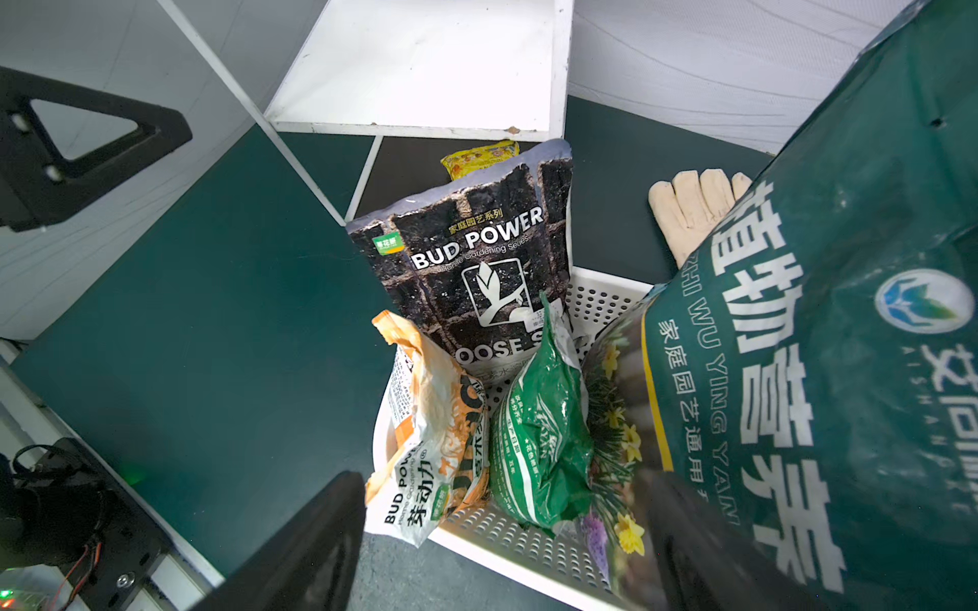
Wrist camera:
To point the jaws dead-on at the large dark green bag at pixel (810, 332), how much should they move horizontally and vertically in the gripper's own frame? 114 millimeters to the right and 21 millimeters up should do it.
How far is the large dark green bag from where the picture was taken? 127 millimeters from the camera.
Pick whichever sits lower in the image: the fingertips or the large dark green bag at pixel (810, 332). In the image, the fingertips appear lower than the large dark green bag at pixel (810, 332).
